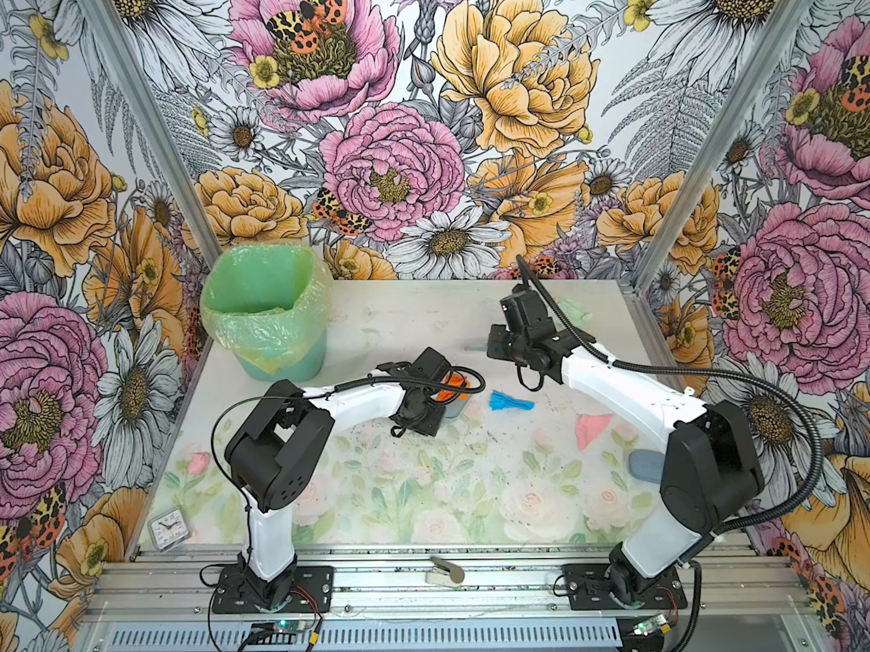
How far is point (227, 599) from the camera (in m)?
0.734
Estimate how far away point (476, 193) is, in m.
1.052
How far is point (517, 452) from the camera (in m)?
0.922
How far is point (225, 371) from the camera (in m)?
1.017
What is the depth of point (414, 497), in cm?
85.7
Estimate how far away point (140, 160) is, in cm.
87.8
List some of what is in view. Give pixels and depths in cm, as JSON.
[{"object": "small clock", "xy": [169, 529], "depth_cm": 79.3}, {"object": "beige clip on rail", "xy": [442, 571], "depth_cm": 75.4}]
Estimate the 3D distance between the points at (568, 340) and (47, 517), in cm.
82.7
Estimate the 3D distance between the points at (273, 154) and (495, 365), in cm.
71.0
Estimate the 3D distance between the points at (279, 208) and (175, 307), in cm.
33.9
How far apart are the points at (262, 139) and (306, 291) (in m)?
0.366
